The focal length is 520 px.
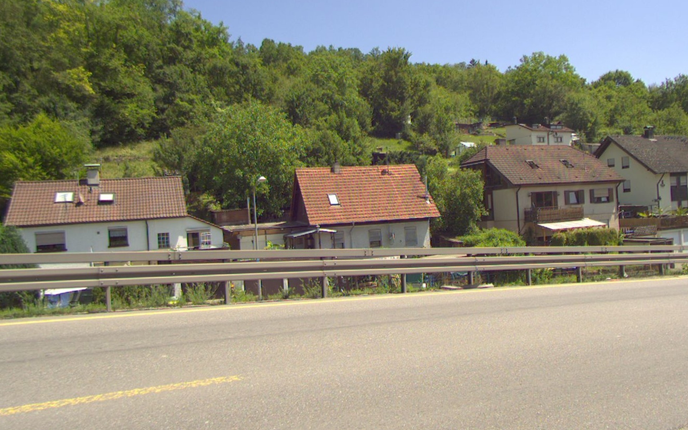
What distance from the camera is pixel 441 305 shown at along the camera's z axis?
8652 millimetres

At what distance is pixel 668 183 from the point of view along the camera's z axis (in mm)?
60810

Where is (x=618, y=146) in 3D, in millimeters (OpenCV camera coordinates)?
(33647, -8086, 63028)

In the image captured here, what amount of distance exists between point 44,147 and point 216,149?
13.8m

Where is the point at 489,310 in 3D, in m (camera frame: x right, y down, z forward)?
(2.36, 1.48, 8.32)

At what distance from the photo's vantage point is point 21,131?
135 feet

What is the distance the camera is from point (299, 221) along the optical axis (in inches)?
1649

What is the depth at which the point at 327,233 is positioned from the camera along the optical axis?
129ft

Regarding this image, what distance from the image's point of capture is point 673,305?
900cm

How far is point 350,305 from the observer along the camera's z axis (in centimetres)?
866

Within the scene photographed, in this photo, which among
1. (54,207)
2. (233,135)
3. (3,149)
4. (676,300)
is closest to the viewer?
(676,300)

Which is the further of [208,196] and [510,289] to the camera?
[208,196]

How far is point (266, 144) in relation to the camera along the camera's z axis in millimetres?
47271

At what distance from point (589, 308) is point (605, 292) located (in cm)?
222

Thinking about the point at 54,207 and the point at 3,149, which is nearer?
the point at 54,207

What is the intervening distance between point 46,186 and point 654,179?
61.5m

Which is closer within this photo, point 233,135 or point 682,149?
point 233,135

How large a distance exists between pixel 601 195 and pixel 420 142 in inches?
1249

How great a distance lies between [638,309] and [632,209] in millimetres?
55164

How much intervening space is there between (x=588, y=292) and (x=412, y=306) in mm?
4430

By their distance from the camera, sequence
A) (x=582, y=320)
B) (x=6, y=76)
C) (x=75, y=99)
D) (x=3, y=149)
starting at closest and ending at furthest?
(x=582, y=320)
(x=3, y=149)
(x=6, y=76)
(x=75, y=99)

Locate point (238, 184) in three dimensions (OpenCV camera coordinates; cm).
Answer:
(-957, -268, 4685)

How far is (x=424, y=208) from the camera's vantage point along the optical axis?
41.0 metres
